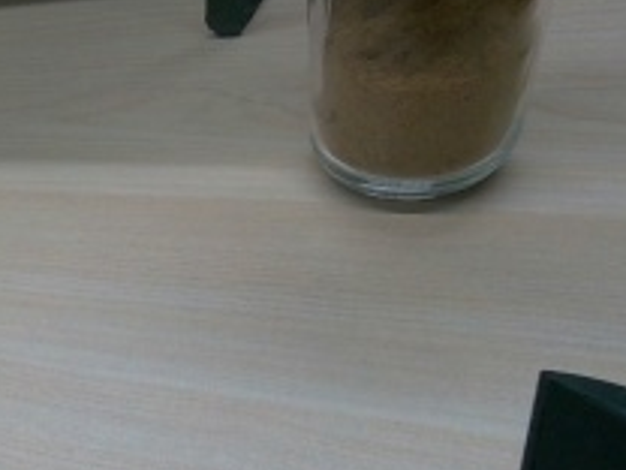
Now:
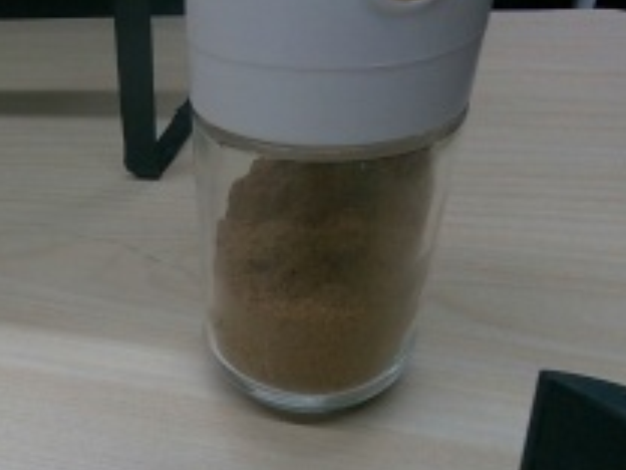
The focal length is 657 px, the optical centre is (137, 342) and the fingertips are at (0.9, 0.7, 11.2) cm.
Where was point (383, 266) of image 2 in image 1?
[497, 30]
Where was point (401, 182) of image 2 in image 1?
out of view
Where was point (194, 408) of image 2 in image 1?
[304, 209]
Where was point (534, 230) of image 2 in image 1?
out of view
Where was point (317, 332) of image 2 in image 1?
[433, 103]
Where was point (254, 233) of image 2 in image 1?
[363, 27]
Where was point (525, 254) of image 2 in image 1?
out of view
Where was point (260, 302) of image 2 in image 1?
[376, 81]
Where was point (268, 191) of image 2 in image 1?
out of view
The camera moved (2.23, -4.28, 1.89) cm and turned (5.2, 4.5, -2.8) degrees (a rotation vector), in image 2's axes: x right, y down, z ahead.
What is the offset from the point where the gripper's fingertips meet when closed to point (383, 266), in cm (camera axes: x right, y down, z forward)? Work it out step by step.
Match in image 1: (497, 30)
Lens distortion: small
Without the rotation = (497, 30) rotated by (-5.2, -4.5, 2.8) degrees = (433, 126)
Shift in y = 126 - 266 = -140 px
Pixels from centre = 126 - 342 = -216 px
Depth = (focal length × move down - pixels from centre × move ahead) / shift = (657 × (-4.28) - (-216) × 1.89) / (-140) = (-2811.96 - (-408.24)) / (-140) = -2403.72 / (-140) = 17.2 cm
Right of the camera = (x - centre x) × depth / focal length = (383 - 137) × 17.2 / 657 = 6.4 cm
Down from the camera = (y - centre y) × depth / focal length = (266 - 342) × 17.2 / 657 = -2.0 cm
From the fingertips = (right, down, depth) - fingertips = (6.4, -2.0, 17.2) - (0.9, 0.7, 11.2) = (5.5, -2.7, 6.0) cm
Between the fingers? no
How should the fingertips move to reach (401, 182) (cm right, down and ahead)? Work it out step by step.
Match in image 1: out of view, so can't triangulate
Estimated depth ≈ 16.3 cm
Right of the camera = (x - centre x) × depth / focal length = (401 - 137) × 16.3 / 657 = 6.5 cm
Down from the camera = (y - centre y) × depth / focal length = (182 - 342) × 16.3 / 657 = -4.0 cm
From the fingertips = (right, down, depth) - fingertips = (6.5, -4.0, 16.3) - (0.9, 0.7, 11.2) = (5.6, -4.7, 5.1) cm
Between the fingers? no
